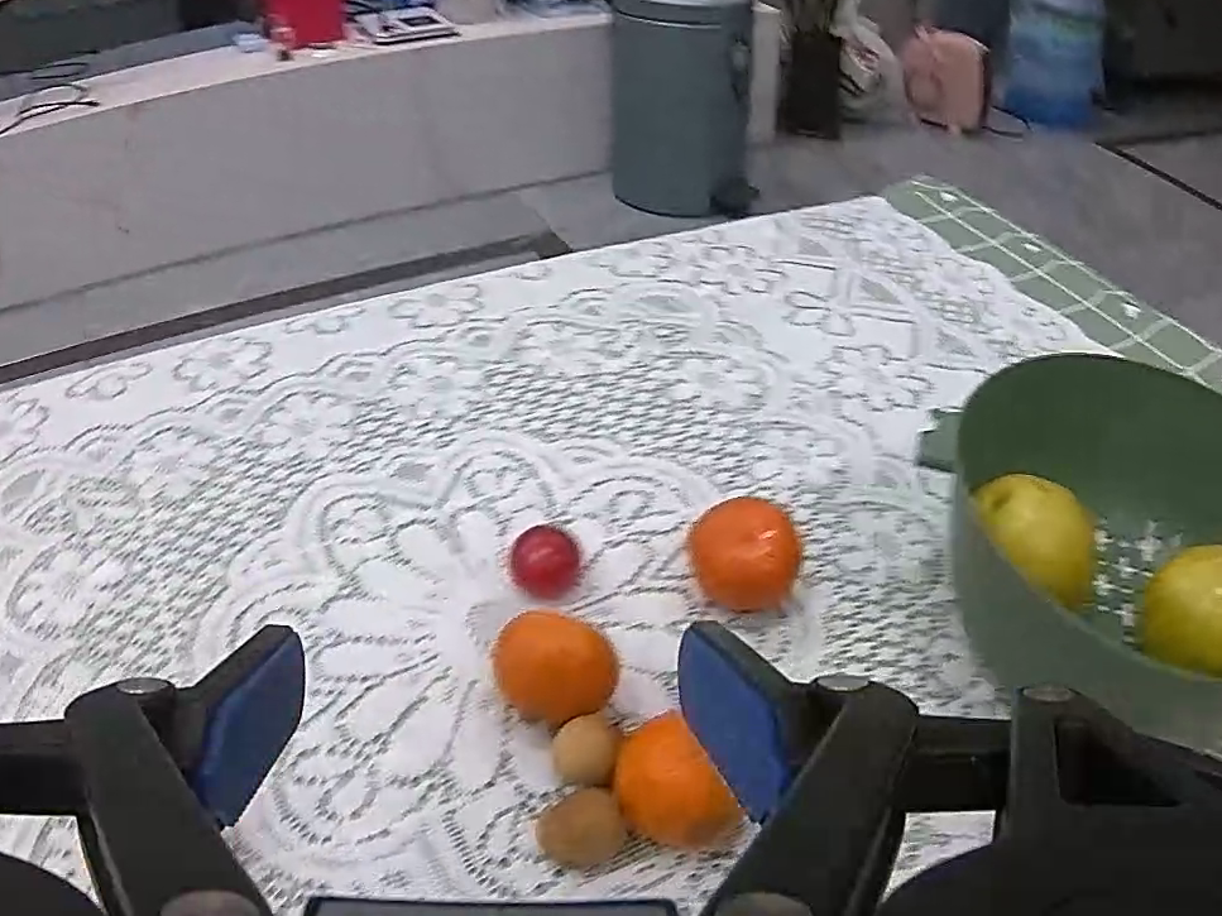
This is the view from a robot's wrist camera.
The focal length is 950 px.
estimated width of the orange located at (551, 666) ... 45 mm
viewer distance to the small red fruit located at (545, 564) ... 380 mm
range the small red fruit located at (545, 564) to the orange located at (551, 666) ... 68 mm
